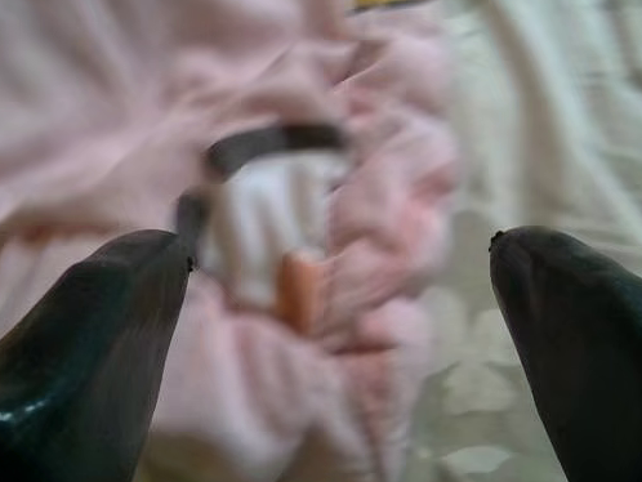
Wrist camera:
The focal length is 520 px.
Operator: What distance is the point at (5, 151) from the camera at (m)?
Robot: Approx. 0.145 m.
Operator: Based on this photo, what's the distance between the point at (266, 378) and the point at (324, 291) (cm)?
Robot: Approx. 3.0 cm.
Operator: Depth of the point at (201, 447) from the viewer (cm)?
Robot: Approx. 13.1 cm.
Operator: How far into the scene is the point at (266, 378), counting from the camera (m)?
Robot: Approx. 0.139 m.
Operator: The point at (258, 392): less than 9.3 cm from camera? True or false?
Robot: False.
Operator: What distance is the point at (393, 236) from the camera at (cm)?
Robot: Approx. 16.4 cm.
